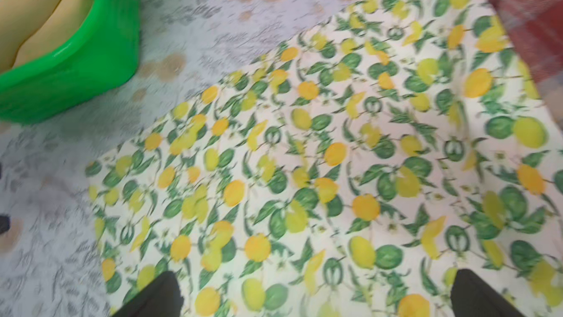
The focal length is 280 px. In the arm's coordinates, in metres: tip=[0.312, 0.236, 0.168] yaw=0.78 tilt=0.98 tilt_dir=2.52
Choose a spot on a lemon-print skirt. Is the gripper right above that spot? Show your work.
Lemon-print skirt: at (373, 163)
Where the gripper would land: (360, 287)
Offset right in the image ~ 0.021 m
Offset up in the image ~ 0.098 m
Image right, in the arm's axes = (cos(yaw), sin(yaw)) = (cos(0.78), sin(0.78)) = (0.711, 0.703)
Image up, in the arm's axes = (-sin(yaw), cos(yaw)) = (-0.703, 0.711)
Move = offset right * image right + offset up * image up = 0.021 * (0.711, 0.703) + 0.098 * (-0.703, 0.711) = (-0.054, 0.084) m
New position = tip + move = (0.312, 0.236) + (-0.054, 0.084) = (0.258, 0.320) m
Distance to move = sqrt((-0.054)**2 + 0.084**2) = 0.100 m
Lined up (within 0.02 m)? 0.100 >= 0.02, so no
